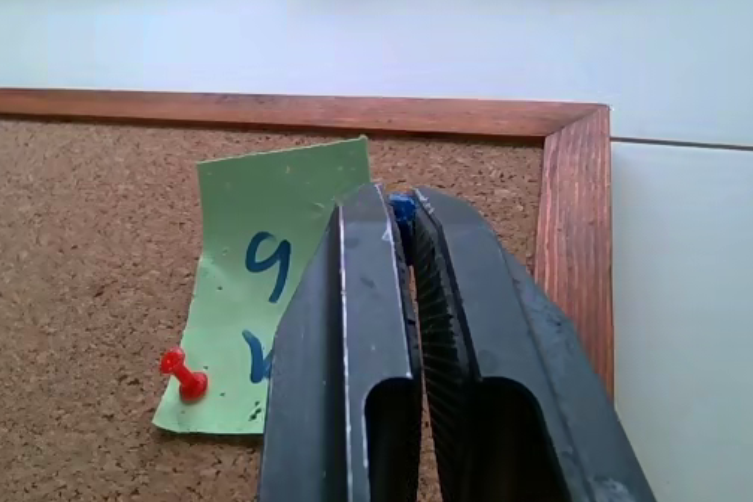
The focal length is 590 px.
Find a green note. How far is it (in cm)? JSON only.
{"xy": [269, 200], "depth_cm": 16.4}
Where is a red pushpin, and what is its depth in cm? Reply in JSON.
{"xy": [193, 383], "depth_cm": 13.9}
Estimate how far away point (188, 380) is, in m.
0.138
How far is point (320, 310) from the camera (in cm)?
6.8
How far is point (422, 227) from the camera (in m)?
0.084
